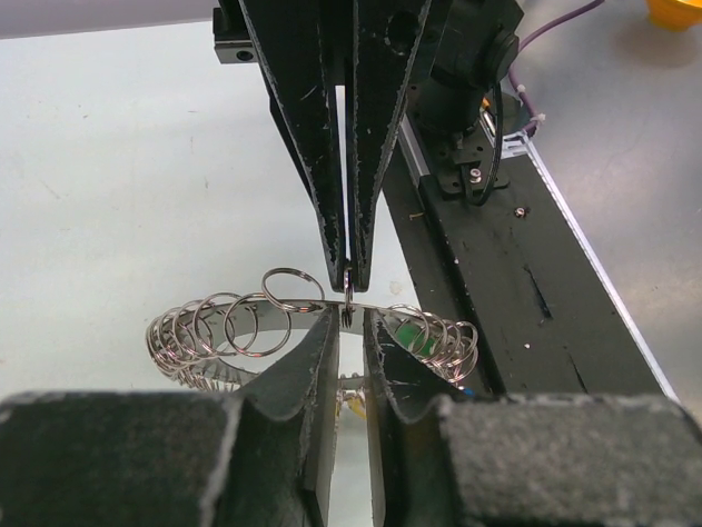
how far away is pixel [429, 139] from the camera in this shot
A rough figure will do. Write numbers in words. forty-four centimetres
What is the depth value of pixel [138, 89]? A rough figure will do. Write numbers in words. forty-eight centimetres
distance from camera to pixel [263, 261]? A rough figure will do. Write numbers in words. thirty-eight centimetres
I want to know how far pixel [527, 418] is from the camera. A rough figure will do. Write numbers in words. three centimetres
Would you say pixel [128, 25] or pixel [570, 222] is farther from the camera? pixel [128, 25]
